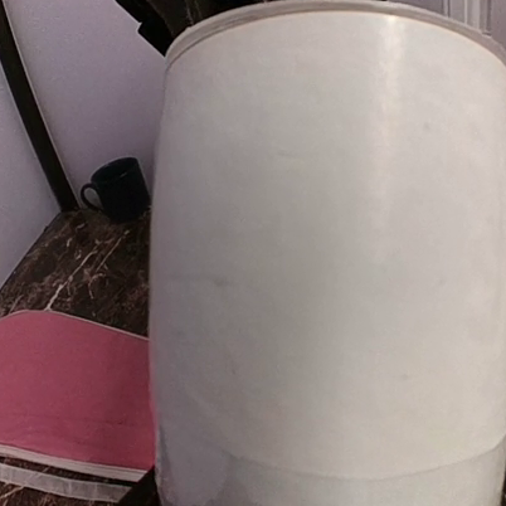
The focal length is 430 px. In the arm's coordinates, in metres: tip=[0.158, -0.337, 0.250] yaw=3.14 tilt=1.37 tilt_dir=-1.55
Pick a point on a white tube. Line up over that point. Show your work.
White tube: pixel (335, 272)
Where the gripper would land: (325, 468)
Error right in the image ≈ 0.010 m
Error up in the image ≈ -0.010 m, after correcting for the viewing angle (in raw pixels, the point is above the landing spot)
Image right, in the arm's axes = (cos(yaw), sin(yaw)) = (cos(3.14), sin(3.14)) = (-1.000, 0.002)
Image up, in the arm's axes = (-sin(yaw), cos(yaw)) = (-0.002, -1.000)
Move = error right · image right + error up · image up = 0.010 · (-1.000, 0.002) + (-0.010) · (-0.002, -1.000) = (-0.010, 0.010) m
Target = tip + move = (0.158, -0.337) + (-0.010, 0.010) = (0.148, -0.327) m
Length of the move = √((-0.010)² + 0.010²) = 0.014 m
Lined up before the move (within 0.02 m)? 0.014 < 0.02, so yes
